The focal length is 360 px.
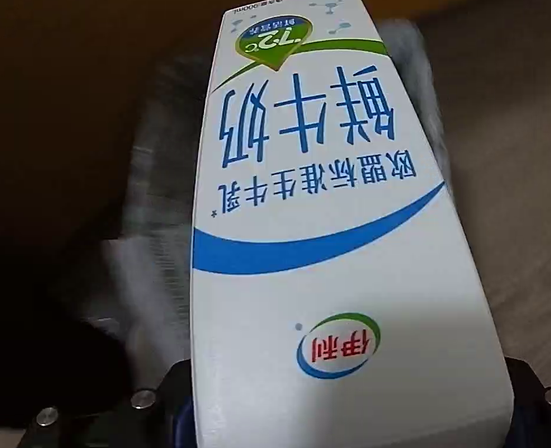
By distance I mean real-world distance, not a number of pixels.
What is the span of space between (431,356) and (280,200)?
5.3 cm

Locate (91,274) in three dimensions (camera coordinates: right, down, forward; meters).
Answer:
(-0.262, 0.067, 0.461)

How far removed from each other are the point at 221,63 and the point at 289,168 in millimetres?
68

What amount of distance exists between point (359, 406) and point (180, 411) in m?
0.04

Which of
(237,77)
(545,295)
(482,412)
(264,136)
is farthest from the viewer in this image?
(545,295)

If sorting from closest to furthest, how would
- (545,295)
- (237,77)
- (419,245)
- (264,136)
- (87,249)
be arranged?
(419,245) → (264,136) → (237,77) → (545,295) → (87,249)

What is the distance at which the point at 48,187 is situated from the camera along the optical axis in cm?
34.9

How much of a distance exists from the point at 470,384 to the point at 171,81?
27.8cm

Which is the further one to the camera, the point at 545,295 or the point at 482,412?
the point at 545,295

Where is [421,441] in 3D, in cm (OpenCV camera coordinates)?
(2.7, 4.4, 5.9)

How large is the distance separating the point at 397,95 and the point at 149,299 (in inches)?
8.34

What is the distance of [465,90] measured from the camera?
0.35m

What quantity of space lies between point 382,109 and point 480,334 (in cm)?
7.1

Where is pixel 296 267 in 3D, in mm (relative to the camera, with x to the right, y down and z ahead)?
(5, 10, 84)

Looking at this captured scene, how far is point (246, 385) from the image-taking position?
0.239 ft

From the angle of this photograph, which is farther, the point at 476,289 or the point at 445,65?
the point at 445,65

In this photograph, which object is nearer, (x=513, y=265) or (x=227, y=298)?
(x=227, y=298)

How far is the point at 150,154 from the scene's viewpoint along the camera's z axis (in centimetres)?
26.5

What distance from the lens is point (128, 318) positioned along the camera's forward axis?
433 millimetres

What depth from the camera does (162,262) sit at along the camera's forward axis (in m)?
0.26

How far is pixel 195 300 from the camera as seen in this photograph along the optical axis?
0.09 meters

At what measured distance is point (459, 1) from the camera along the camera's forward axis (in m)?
0.37

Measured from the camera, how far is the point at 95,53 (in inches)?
9.36
